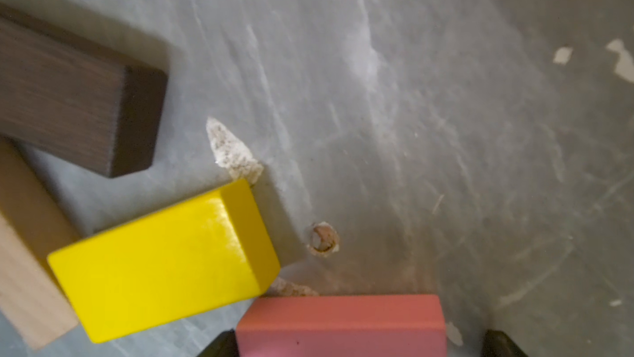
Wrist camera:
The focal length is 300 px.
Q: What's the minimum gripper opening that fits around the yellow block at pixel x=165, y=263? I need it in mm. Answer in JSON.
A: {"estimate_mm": 30}
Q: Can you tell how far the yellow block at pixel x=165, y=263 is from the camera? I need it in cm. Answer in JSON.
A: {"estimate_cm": 8.4}
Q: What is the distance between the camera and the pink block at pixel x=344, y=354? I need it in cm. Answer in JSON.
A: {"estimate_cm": 8.6}
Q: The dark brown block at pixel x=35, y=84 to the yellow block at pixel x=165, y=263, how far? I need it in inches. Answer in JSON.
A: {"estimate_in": 2.1}
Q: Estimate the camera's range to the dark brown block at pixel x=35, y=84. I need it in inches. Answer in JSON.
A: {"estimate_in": 3.0}
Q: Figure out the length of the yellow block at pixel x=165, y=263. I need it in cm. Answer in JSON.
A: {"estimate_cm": 6.2}
